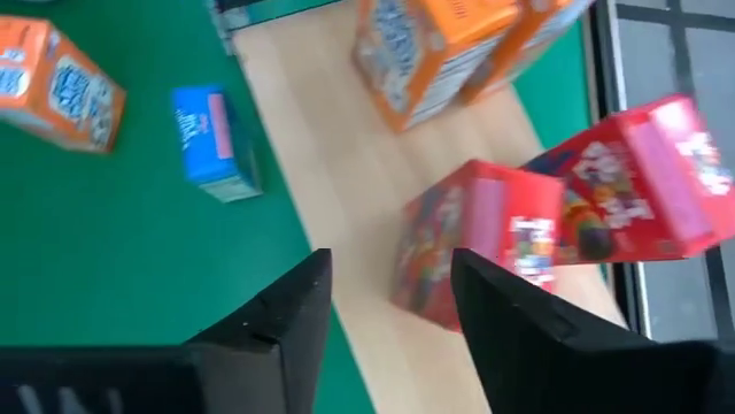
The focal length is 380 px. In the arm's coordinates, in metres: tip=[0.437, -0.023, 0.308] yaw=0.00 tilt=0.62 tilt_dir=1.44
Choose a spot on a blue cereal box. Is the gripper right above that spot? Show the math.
Blue cereal box: at (215, 143)
Spot straight below the gripper: (361, 288)
Offset right in the image ≈ -0.113 m
Offset up in the image ≈ 0.110 m
Image right, in the arm's axes = (cos(yaw), sin(yaw)) = (cos(0.00), sin(0.00)) = (1.000, 0.000)
Image up, in the arm's axes = (-sin(yaw), cos(yaw)) = (0.000, 1.000)
Move = offset right × image right + offset up × image up = -0.113 × (1.000, 0.000) + 0.110 × (0.000, 1.000) = (-0.113, 0.110) m
Target = tip + move = (0.437, -0.023) + (-0.113, 0.110) = (0.324, 0.087) m
Distance to move = √((-0.113)² + 0.110²) = 0.158 m
Lined up (within 0.02 m)? 0.158 ≥ 0.02, so no
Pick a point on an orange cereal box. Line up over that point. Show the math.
Orange cereal box: at (547, 17)
Spot straight below the gripper: (361, 288)
Offset right in the image ≈ 0.088 m
Offset up in the image ≈ 0.133 m
Image right, in the arm's axes = (cos(yaw), sin(yaw)) = (cos(0.00), sin(0.00)) = (1.000, 0.000)
Image up, in the arm's axes = (-sin(yaw), cos(yaw)) = (0.000, 1.000)
Move = offset right × image right + offset up × image up = 0.088 × (1.000, 0.000) + 0.133 × (0.000, 1.000) = (0.088, 0.133) m
Target = tip + move = (0.437, -0.023) + (0.088, 0.133) = (0.525, 0.110) m
Distance to move = √(0.088² + 0.133²) = 0.159 m
Lined up to begin with (within 0.02 m)? 0.159 ≥ 0.02, so no
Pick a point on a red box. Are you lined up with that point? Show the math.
Red box: at (649, 197)
Spot straight below the gripper: (361, 288)
Offset right in the image ≈ 0.124 m
Offset up in the image ≈ 0.037 m
Image right, in the arm's axes = (cos(yaw), sin(yaw)) = (cos(0.00), sin(0.00)) = (1.000, 0.000)
Image up, in the arm's axes = (-sin(yaw), cos(yaw)) = (0.000, 1.000)
Move = offset right × image right + offset up × image up = 0.124 × (1.000, 0.000) + 0.037 × (0.000, 1.000) = (0.124, 0.037) m
Target = tip + move = (0.437, -0.023) + (0.124, 0.037) = (0.561, 0.014) m
Distance to move = √(0.124² + 0.037²) = 0.129 m
Lined up (within 0.02 m)? 0.129 ≥ 0.02, so no
